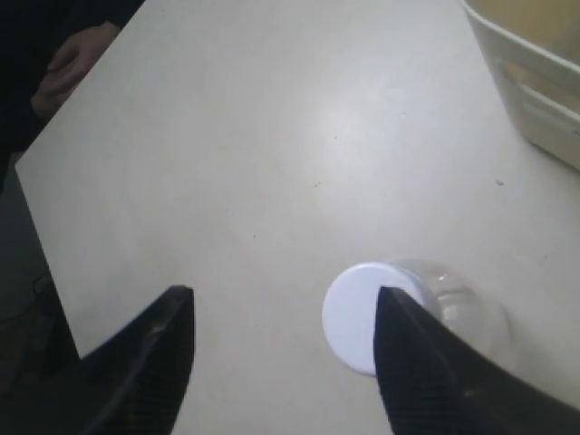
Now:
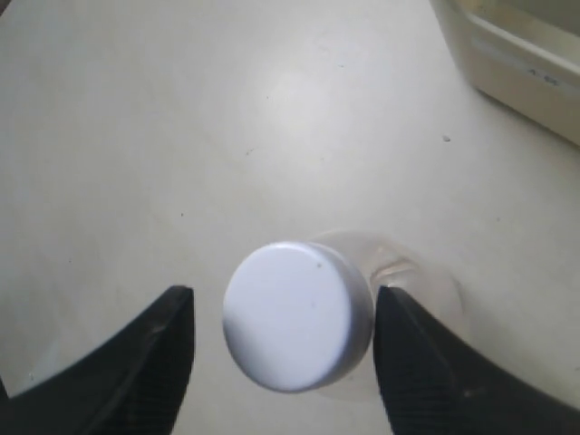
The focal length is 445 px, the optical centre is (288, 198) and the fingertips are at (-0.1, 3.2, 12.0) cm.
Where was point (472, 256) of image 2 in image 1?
[520, 289]
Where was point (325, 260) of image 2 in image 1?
[407, 278]
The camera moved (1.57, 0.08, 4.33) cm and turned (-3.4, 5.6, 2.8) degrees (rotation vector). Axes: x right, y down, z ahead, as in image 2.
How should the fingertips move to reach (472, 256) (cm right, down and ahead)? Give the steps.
Same point in image 1: (520, 289)
Lens distortion: small
Without the rotation = (520, 289) rotated by (3.4, -5.6, -2.8) degrees = (469, 249)
Parallax in y = 249 − 256 = -7 px, too small to triangulate
Estimated depth ≈ 24.0 cm
Right of the camera = (x − centre x) × depth / focal length = (472 − 288) × 24.0 / 445 = 9.9 cm
Down from the camera = (y − centre y) × depth / focal length = (256 − 198) × 24.0 / 445 = 3.1 cm
From the fingertips = (right, down, depth) − fingertips = (9.9, 3.1, 24.0) − (-0.1, 3.2, 12.0) = (10.0, -0.1, 12.0) cm
Between the fingers? no
